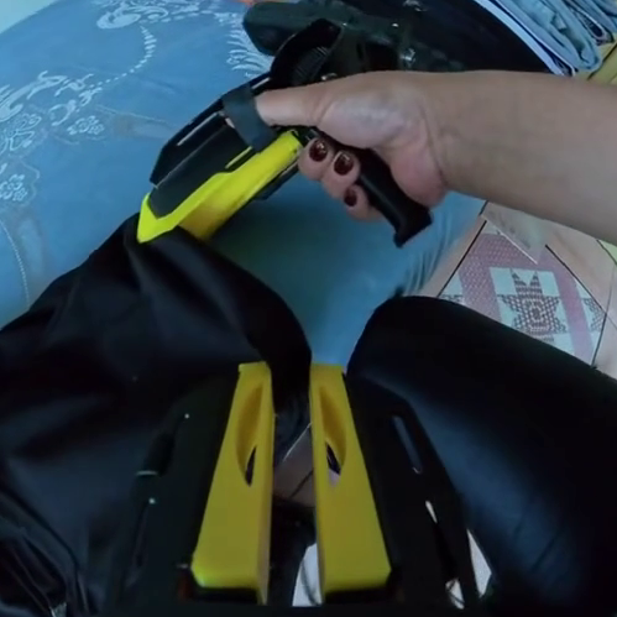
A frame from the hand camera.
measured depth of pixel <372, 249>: 16.9 in
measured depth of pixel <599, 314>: 60.3 in
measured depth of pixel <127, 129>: 18.9 in
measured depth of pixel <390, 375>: 13.6 in
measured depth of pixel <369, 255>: 16.7 in
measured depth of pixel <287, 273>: 15.5 in
